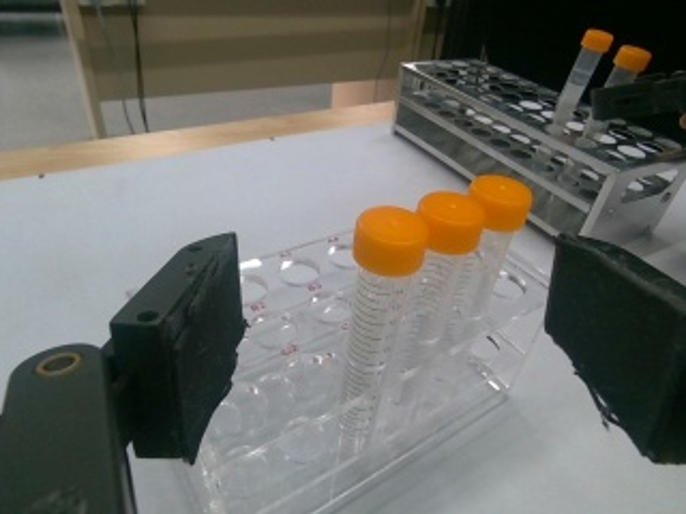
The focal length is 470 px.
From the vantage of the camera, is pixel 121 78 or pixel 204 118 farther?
pixel 204 118

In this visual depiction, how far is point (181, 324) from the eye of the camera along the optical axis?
6.9 centimetres

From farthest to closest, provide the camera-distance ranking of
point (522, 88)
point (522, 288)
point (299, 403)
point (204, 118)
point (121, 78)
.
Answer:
1. point (204, 118)
2. point (121, 78)
3. point (522, 88)
4. point (522, 288)
5. point (299, 403)

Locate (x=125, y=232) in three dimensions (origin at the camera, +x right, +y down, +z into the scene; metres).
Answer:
(-0.149, -0.017, 0.320)

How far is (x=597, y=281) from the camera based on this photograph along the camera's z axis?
0.086 m

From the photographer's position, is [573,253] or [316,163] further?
[316,163]

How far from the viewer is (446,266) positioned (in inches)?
5.73

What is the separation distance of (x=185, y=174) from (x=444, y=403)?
0.287 metres

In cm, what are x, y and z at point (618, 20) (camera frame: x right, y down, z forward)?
(65.1, -56.0, 108.5)

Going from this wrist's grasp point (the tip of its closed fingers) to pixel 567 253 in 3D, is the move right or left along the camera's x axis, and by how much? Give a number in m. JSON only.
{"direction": "right", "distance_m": 0.035}

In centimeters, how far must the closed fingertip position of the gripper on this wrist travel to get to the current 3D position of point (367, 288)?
2.5

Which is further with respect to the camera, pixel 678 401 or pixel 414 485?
pixel 414 485

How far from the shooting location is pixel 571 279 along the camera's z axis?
9.4 centimetres

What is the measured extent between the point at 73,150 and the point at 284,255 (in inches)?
14.06

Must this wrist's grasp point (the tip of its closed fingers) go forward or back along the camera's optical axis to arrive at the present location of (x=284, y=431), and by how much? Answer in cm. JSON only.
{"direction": "forward", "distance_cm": 2.4}

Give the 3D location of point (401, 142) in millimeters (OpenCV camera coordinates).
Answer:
(61, -118, 480)

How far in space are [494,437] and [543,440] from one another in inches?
0.94

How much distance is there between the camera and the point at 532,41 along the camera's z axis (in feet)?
4.383

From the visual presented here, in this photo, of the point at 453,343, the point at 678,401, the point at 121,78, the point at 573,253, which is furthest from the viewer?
the point at 121,78

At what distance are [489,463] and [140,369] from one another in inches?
7.32

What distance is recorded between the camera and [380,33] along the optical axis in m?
1.708

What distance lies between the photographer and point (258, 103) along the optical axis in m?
2.484

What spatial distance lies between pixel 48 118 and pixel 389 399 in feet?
8.142

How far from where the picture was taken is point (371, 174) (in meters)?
0.419

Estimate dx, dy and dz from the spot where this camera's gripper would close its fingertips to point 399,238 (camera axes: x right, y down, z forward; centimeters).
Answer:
(0.4, -0.7, 1.4)

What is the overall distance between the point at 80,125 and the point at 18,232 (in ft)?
6.963

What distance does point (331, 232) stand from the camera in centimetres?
34.2
